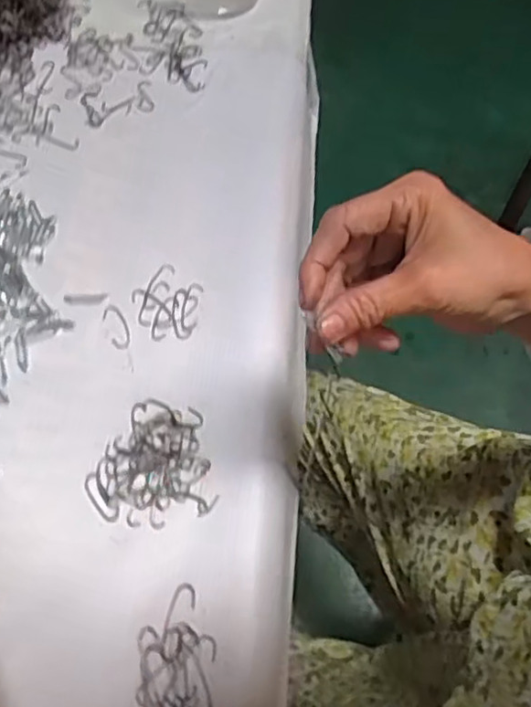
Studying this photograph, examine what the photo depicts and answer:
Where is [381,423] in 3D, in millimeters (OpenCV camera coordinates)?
(114, 67, 656)

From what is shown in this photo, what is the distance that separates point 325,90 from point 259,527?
1532mm

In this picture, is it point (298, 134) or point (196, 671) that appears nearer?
point (196, 671)

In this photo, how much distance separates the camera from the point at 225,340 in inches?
19.97

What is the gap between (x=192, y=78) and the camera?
624 millimetres

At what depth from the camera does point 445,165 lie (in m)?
1.707

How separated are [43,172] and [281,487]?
0.334 m

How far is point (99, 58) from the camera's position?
629 mm

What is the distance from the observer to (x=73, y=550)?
437 millimetres

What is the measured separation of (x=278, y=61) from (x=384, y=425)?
374 millimetres

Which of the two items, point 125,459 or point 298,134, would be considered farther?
point 298,134

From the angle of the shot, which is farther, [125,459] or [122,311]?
[122,311]

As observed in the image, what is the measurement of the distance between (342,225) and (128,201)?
1.062ft

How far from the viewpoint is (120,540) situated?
1.447 feet

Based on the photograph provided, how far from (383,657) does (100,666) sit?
0.313 metres

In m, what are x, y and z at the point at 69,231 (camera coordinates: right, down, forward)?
(-0.157, -0.099, 0.545)

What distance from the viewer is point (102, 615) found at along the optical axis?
419mm

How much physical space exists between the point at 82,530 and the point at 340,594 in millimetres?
858

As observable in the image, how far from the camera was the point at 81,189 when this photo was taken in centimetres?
57.0

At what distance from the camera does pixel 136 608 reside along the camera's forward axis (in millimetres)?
421

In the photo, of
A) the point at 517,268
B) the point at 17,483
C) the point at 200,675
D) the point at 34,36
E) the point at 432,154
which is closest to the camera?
the point at 517,268

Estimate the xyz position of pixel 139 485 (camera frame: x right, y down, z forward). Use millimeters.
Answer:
(-82, 86, 455)

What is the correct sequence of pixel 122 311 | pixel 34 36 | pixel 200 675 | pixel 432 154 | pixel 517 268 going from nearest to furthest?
pixel 517 268, pixel 200 675, pixel 122 311, pixel 34 36, pixel 432 154
